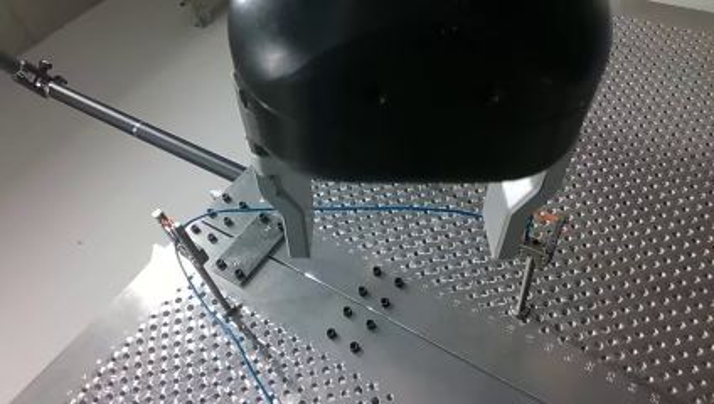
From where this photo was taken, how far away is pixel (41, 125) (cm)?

204.4 centimetres

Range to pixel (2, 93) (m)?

2.226 metres

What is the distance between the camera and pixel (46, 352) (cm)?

138.0 centimetres

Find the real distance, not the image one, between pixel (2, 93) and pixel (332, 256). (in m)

2.293 metres

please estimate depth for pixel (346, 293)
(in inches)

22.8 inches

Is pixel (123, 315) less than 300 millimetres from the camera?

no

